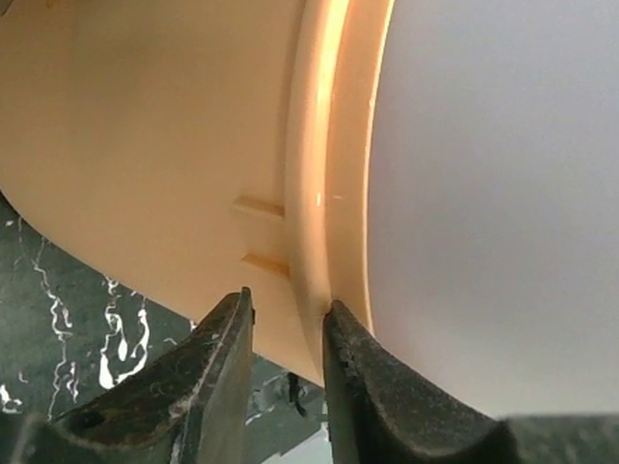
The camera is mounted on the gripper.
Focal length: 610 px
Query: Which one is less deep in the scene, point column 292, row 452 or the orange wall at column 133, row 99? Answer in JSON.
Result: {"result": "orange wall at column 133, row 99"}
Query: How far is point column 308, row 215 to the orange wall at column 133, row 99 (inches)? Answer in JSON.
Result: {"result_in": 3}
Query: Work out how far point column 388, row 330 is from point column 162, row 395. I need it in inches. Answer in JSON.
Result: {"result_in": 3}
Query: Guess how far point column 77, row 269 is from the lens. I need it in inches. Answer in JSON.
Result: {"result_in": 14}
